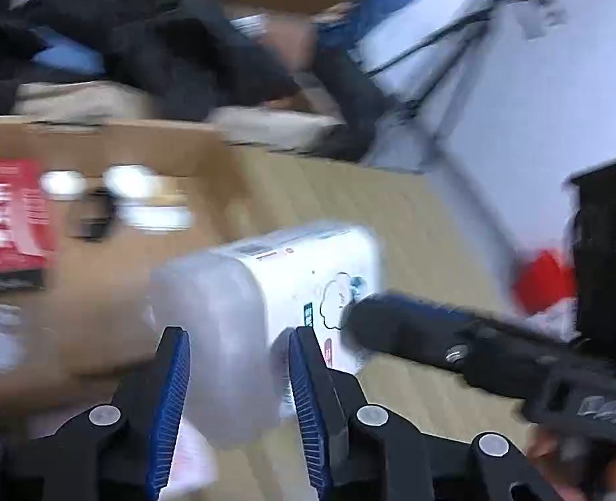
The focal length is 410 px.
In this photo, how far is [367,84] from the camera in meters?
0.826

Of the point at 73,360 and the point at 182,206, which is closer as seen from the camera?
the point at 73,360

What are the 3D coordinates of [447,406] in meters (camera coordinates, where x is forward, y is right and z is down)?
(0.447, 0.173, 0.184)

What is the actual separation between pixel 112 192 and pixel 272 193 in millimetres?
203

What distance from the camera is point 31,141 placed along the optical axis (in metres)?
0.265

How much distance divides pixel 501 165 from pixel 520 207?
26.4cm

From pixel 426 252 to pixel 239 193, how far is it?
0.356 metres

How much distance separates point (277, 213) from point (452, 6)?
3.793ft

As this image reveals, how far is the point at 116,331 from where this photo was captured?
273 millimetres

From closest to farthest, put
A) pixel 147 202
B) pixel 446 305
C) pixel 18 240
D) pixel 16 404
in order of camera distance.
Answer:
pixel 16 404 → pixel 18 240 → pixel 147 202 → pixel 446 305

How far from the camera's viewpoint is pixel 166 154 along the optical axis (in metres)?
0.365

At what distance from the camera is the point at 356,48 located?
91.0 centimetres

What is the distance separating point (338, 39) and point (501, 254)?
5.618ft

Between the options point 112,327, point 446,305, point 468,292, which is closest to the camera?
point 112,327

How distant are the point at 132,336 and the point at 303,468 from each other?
17.2 centimetres

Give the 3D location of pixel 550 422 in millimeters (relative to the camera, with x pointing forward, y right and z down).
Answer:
(102, 77, 52)

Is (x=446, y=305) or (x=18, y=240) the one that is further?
(x=446, y=305)

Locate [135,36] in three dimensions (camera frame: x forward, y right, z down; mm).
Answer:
(381, -184, -239)

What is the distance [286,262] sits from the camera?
0.444ft

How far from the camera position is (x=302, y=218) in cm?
48.5

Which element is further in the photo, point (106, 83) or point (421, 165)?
point (421, 165)

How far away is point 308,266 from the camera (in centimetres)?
13.9

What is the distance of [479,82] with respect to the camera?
2.172 meters
